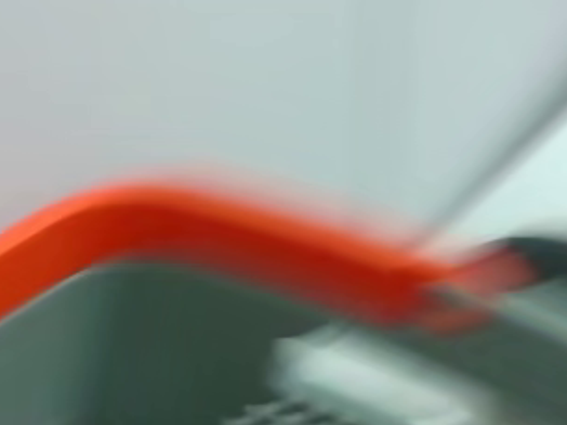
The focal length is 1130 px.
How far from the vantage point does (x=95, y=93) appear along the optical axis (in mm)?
350

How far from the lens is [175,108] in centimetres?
38.4

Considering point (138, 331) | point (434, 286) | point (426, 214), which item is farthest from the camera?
point (426, 214)

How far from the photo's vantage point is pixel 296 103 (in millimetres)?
443

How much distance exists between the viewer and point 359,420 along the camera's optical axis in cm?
37.0

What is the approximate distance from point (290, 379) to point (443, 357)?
61mm

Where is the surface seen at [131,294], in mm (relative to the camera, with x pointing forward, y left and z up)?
(363, 49, -26)

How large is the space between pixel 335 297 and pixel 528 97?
325 mm

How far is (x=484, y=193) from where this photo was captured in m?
0.635

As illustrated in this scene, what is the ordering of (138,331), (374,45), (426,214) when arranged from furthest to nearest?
(426,214) → (374,45) → (138,331)

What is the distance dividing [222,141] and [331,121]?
0.072m

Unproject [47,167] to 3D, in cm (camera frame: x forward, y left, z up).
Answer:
(34.4, 7.2, 1.4)

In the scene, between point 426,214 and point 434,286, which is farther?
point 426,214

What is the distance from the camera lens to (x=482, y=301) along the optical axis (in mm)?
317

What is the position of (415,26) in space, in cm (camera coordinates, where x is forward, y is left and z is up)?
(49.7, -5.6, 7.9)

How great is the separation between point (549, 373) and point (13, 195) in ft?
0.533

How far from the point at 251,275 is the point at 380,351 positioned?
0.153ft

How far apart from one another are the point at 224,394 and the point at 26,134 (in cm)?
11.8

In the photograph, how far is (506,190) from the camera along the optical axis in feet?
2.132

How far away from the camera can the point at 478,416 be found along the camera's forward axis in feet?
1.142

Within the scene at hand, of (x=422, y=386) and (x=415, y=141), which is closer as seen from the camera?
(x=422, y=386)

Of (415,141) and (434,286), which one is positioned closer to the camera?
(434,286)

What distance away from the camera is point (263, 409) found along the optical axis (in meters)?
0.388
